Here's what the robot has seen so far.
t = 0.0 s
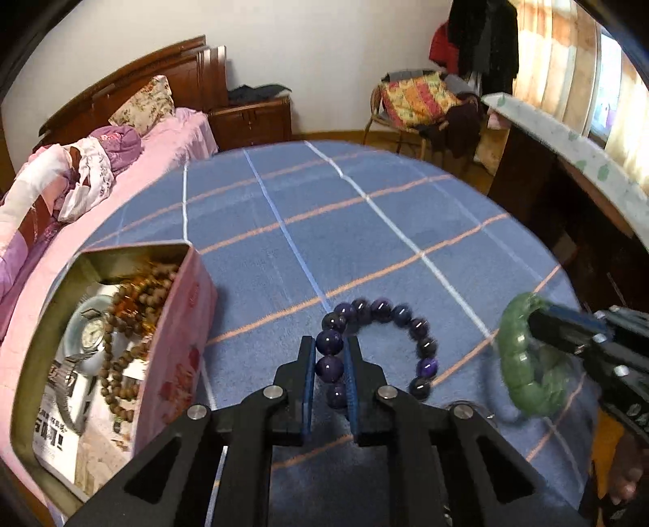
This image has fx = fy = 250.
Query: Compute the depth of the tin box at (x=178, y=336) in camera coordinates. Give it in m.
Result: 0.119 meters
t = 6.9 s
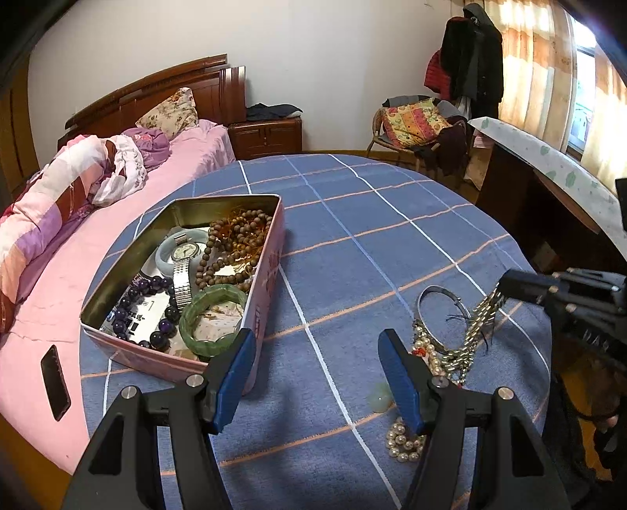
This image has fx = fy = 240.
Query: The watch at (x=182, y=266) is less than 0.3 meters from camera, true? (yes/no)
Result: yes
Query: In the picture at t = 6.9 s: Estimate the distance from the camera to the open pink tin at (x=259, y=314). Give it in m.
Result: 0.169 meters
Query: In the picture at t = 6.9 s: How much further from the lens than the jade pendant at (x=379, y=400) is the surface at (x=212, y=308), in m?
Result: 0.050 meters
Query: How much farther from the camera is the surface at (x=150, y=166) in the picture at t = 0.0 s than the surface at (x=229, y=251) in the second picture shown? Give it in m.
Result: 0.481 meters
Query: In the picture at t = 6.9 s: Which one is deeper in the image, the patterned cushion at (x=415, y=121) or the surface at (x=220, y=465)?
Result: the patterned cushion at (x=415, y=121)
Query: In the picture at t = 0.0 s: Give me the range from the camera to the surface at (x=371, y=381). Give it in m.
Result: 0.086 meters
